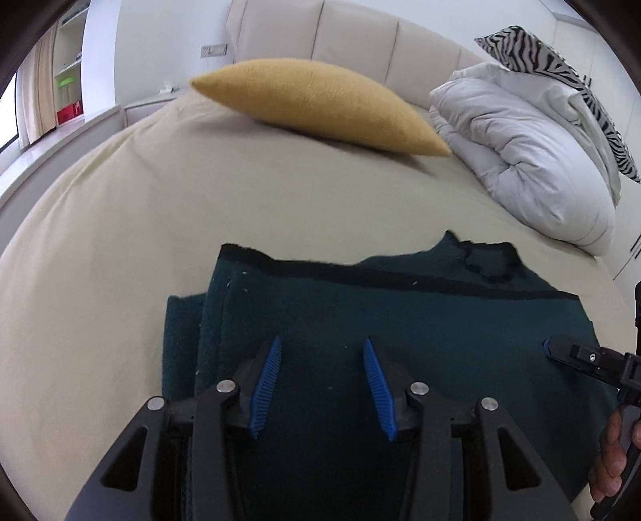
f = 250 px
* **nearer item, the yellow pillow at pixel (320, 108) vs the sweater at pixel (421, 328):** The sweater.
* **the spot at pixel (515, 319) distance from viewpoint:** 170 millimetres.
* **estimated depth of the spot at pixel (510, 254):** 209 millimetres.
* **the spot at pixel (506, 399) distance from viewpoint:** 121 millimetres.
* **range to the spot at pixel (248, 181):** 227 millimetres.
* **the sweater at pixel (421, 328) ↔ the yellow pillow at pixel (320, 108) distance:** 318 millimetres.
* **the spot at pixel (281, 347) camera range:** 120 millimetres.
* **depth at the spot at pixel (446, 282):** 176 millimetres.
